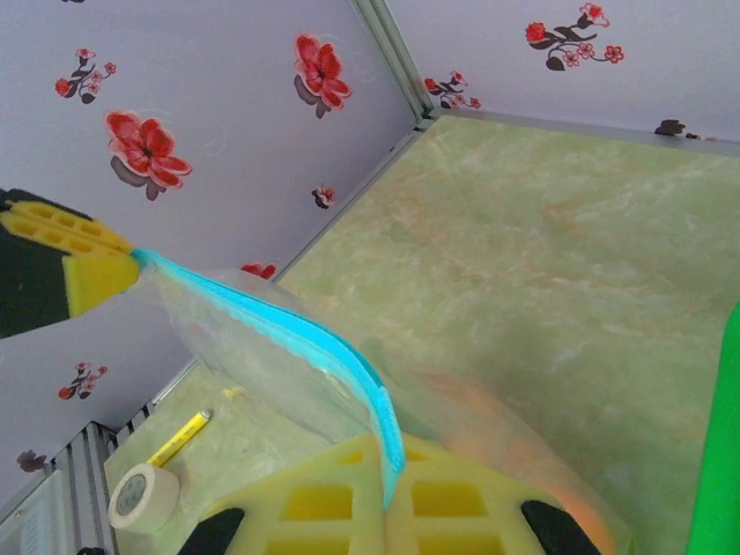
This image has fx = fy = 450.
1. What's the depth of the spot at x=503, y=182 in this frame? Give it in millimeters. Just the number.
546
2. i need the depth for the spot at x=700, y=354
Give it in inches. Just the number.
12.9
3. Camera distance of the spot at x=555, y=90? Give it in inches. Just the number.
21.8
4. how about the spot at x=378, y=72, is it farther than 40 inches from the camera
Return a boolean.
False
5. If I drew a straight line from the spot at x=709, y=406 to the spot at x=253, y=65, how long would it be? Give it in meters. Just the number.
0.636
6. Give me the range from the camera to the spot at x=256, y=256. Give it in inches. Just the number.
28.7
